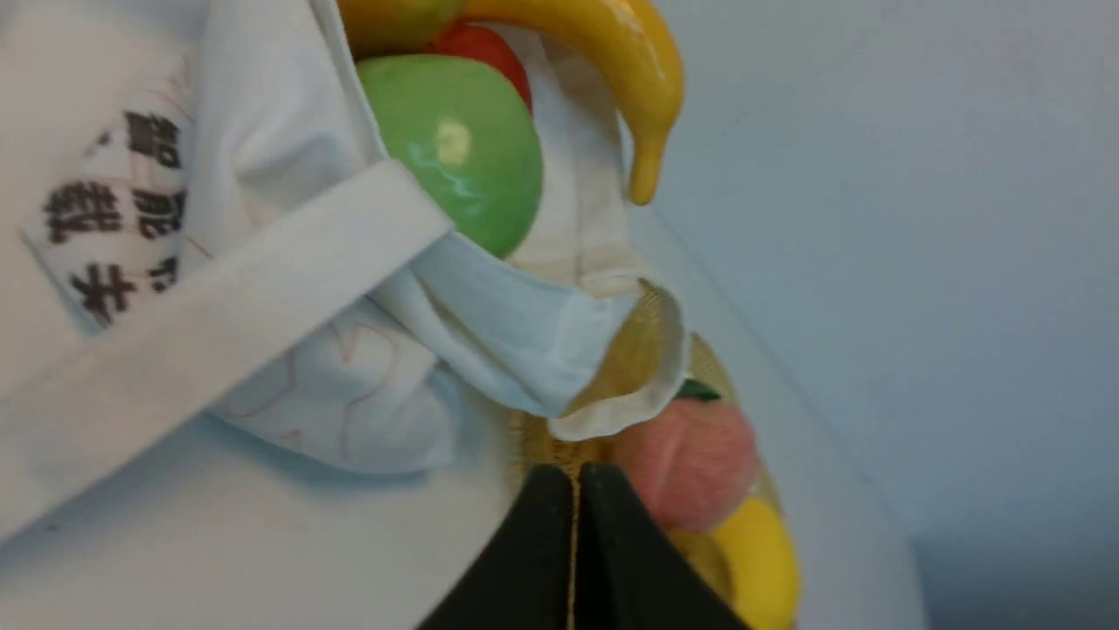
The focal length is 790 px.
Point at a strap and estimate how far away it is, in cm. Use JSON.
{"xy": [114, 396], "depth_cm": 17.0}
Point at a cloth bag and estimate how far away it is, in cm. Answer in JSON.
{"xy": [312, 316], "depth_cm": 18.2}
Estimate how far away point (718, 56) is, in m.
0.55
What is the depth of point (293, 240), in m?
0.18
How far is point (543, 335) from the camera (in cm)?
25.6
